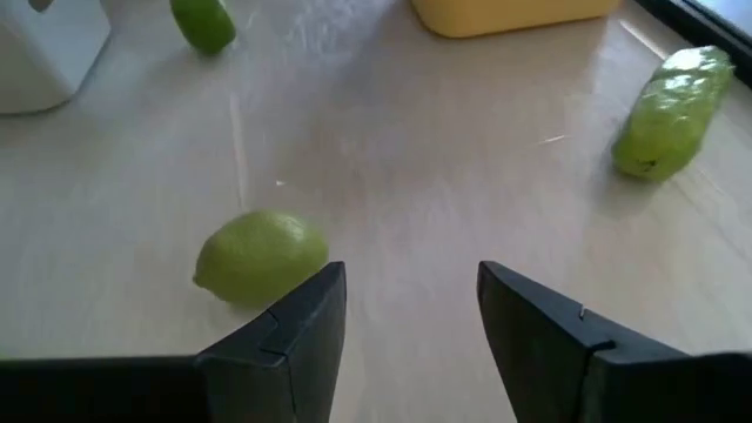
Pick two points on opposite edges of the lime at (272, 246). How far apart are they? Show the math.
True size ≈ 5.3 cm
Edge pixels: (211, 290), (306, 223)
Size in pixels = √((306 − 211)² + (290 − 223)²) = 116 px
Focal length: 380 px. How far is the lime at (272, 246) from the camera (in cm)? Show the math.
Distance = focal length × true size ÷ size in pixels = 380 × 5.3 ÷ 116 = 17.4 cm
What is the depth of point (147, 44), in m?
0.331
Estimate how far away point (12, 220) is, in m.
0.228
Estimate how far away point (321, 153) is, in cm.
25.4
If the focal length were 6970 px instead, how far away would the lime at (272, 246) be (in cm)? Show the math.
Distance = focal length × true size ÷ size in pixels = 6970 × 5.3 ÷ 116 = 318.5 cm
